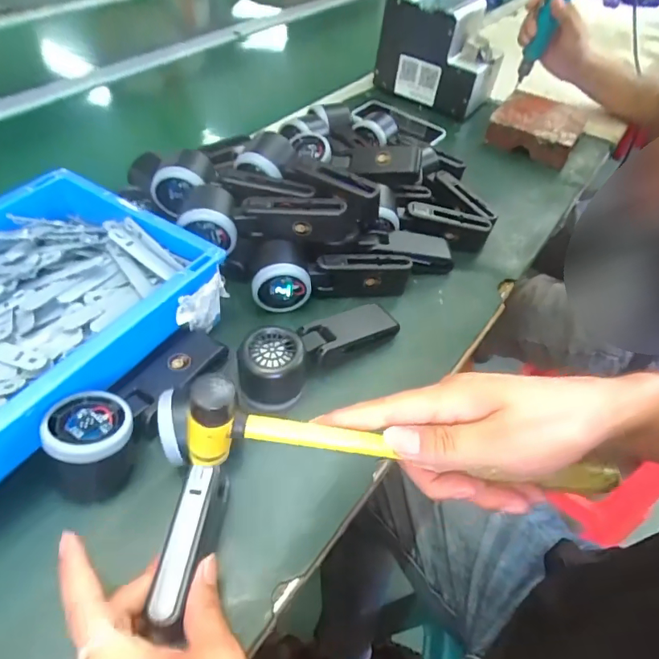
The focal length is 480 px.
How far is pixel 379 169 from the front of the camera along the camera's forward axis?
596 mm

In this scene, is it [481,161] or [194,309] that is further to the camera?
[481,161]

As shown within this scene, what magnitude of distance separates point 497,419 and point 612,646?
20.9 cm

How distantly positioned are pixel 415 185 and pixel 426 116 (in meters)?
0.33

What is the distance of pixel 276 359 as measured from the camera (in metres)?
0.39

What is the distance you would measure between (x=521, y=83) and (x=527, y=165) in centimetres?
23.1

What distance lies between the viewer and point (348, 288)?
51.1 centimetres

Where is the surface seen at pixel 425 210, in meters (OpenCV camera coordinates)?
(0.113, -0.140, 0.564)

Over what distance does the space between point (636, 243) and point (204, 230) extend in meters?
0.69

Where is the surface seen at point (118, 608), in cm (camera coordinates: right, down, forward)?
(-11.8, 15.7, 26.9)

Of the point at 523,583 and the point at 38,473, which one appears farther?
the point at 523,583

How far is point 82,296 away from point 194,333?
0.10 metres

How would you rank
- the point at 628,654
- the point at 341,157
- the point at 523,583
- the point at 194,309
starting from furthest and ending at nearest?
the point at 341,157
the point at 523,583
the point at 194,309
the point at 628,654

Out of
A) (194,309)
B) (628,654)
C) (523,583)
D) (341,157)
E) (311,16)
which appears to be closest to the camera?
(628,654)

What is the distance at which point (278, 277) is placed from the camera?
1.514ft

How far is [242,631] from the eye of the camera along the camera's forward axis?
0.31m

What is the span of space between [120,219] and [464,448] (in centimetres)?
37.5

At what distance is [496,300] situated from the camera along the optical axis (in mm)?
544

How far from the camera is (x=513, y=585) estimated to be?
50.4 centimetres

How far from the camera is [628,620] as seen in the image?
332 millimetres

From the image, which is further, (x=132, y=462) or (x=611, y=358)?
(x=611, y=358)

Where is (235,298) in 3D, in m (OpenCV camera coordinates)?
(-0.102, -0.033, 0.518)

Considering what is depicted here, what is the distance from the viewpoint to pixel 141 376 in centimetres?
39.8
